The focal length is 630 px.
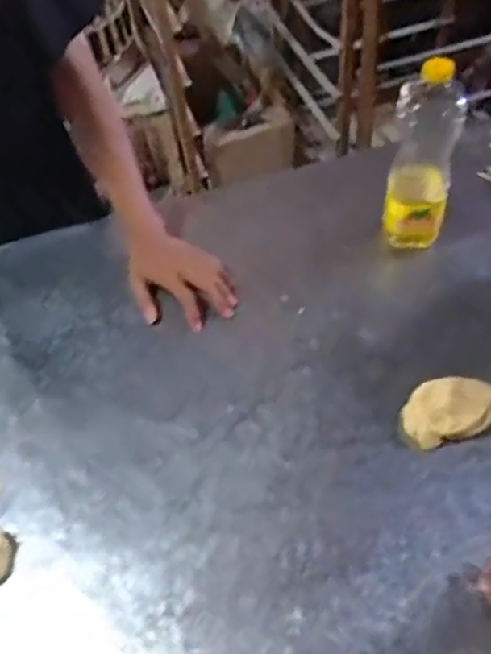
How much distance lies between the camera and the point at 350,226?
87.6cm

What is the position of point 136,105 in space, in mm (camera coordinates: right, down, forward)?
(-285, -582, 1643)

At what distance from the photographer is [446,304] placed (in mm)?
796

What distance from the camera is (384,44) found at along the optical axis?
1.99 metres

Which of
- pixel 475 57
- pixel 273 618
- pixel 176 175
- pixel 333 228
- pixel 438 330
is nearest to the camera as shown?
pixel 273 618

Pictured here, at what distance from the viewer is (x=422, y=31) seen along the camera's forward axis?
1.89 meters

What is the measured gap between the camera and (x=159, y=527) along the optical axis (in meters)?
0.67

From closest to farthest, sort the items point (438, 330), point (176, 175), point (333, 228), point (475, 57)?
1. point (438, 330)
2. point (333, 228)
3. point (176, 175)
4. point (475, 57)

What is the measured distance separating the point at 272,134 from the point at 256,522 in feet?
4.30

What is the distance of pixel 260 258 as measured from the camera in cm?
86.7

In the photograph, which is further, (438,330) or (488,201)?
(488,201)

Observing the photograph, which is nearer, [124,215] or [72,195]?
[124,215]

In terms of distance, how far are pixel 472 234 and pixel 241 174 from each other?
1017mm

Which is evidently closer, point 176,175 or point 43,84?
point 43,84

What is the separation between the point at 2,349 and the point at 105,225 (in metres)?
0.25

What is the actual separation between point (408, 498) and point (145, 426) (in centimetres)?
30.9

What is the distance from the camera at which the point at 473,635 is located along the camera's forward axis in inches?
24.58

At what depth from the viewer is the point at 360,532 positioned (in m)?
0.66

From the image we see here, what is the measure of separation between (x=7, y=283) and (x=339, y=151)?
1.30 metres

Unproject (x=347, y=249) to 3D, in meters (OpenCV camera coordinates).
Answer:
(0.141, -0.108, 0.866)

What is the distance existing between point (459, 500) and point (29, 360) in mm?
542

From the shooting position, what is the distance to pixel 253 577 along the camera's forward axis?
25.02 inches

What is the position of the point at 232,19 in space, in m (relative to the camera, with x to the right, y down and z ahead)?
(-0.041, -0.984, 1.995)
